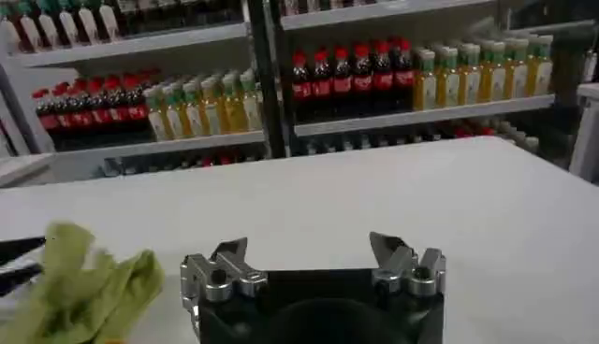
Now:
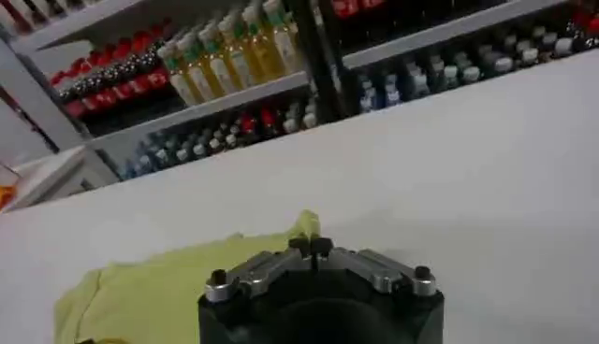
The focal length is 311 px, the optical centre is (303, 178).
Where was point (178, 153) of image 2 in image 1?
hidden
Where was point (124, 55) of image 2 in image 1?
[111, 88]
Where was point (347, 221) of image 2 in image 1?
[270, 208]
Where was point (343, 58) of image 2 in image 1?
[295, 127]
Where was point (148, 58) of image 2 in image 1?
[133, 94]
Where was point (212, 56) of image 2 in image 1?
[190, 104]
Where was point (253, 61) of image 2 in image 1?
[223, 115]
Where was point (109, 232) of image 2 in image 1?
[88, 208]
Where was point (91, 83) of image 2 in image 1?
[73, 104]
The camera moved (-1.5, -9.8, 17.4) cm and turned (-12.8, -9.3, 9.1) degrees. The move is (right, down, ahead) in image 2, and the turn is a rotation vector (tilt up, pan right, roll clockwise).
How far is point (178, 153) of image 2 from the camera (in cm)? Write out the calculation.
In image 1: hidden, so can't triangulate
Estimated depth ~ 115.4 cm
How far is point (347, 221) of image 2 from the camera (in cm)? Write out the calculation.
In image 1: (270, 208)
Lens distortion: small
Corrected for the turn = (270, 208) rotated by (12.8, 9.3, -9.1) degrees = (320, 139)
Parallax in y = 139 - 221 = -82 px
Pixels from centre = 139 - 178 = -39 px
Depth = (focal length * move down - pixels from centre * move ahead) / parallax = (311 * (-9.8) - (-39) * 17.4) / (-82) = (-3047.8 - (-678.6)) / (-82) = -2369.2 / (-82) = 28.9 cm
